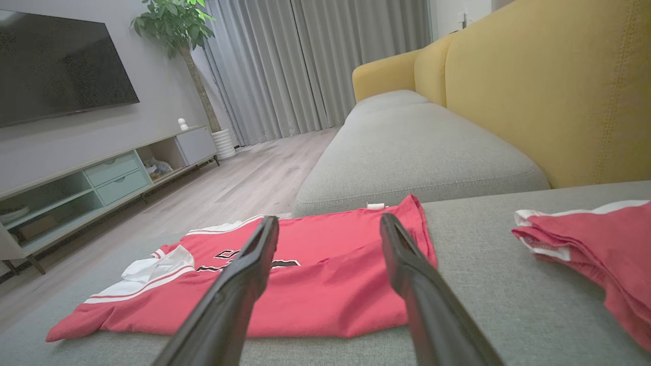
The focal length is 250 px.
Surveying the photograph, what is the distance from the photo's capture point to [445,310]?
0.063m

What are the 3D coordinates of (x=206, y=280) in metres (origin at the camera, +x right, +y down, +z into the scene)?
(-0.141, 0.091, 0.296)

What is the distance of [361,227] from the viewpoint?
0.341m

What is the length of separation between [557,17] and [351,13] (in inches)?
126.99

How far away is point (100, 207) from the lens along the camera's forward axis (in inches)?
69.16

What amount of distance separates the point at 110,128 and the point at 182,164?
0.646 metres

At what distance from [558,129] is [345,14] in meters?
3.341

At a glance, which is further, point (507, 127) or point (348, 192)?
point (507, 127)

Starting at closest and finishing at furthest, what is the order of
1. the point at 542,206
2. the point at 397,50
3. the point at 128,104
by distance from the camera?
the point at 542,206
the point at 128,104
the point at 397,50

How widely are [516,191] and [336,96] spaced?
3322 millimetres

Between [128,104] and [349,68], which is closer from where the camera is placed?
[128,104]

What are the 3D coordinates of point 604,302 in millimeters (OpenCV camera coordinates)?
(186, 66, 157)

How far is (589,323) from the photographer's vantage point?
0.159 meters

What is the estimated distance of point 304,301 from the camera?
0.768 feet

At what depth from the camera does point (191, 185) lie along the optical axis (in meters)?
2.434

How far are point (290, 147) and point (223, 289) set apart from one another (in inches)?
119.71

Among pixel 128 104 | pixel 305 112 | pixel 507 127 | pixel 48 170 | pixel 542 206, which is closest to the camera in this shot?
pixel 542 206

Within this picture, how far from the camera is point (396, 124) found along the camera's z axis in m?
0.937

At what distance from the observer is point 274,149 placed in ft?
10.259

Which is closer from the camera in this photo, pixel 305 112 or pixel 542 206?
pixel 542 206

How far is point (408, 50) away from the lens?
120.93 inches

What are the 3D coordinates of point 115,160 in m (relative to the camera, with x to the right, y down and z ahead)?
(-1.592, -0.326, 1.855)

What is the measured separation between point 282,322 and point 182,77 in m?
3.703
